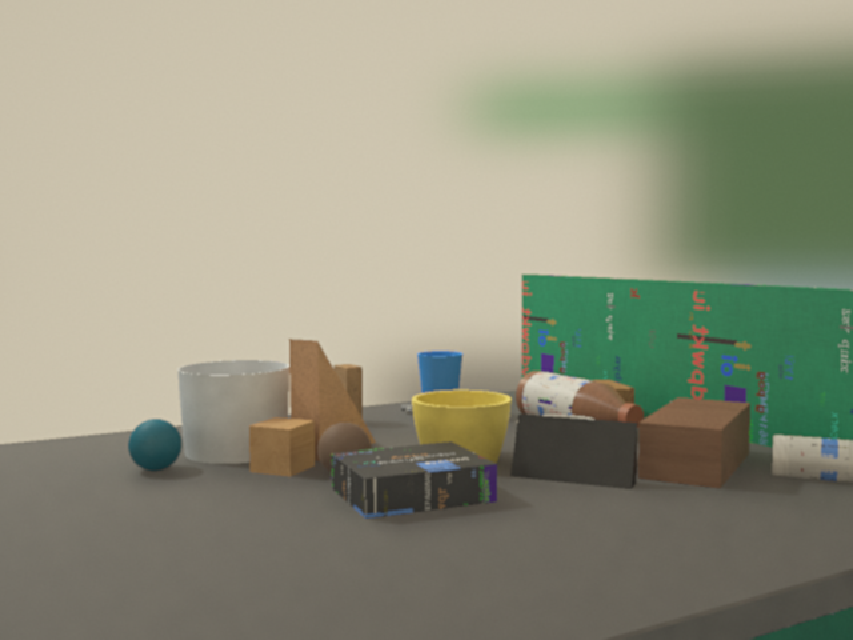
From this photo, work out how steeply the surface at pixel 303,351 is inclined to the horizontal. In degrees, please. 90°
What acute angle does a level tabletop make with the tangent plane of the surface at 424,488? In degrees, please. 90°
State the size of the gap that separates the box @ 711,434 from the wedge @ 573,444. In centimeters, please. 1.7 cm
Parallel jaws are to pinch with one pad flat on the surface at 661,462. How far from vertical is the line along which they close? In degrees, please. 90°
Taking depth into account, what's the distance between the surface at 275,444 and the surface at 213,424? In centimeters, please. 9.2 cm
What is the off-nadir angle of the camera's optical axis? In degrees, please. 85°
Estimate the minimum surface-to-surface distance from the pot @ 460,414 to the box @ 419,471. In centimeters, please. 1.8 cm
